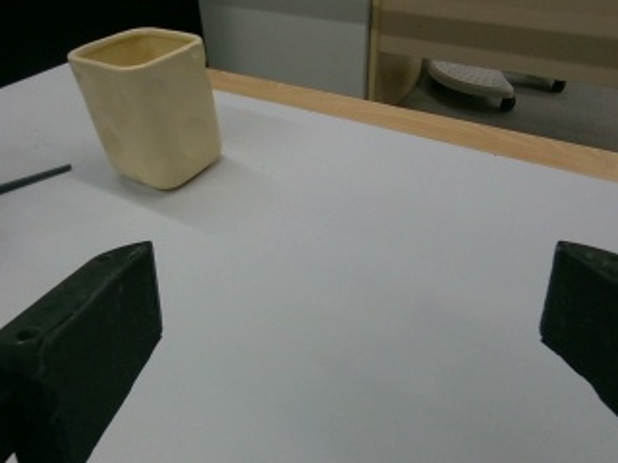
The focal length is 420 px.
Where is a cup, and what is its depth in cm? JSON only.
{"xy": [140, 74], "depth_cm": 28.7}
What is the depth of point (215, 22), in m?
1.641
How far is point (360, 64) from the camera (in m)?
1.483
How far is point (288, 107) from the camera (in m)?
0.476
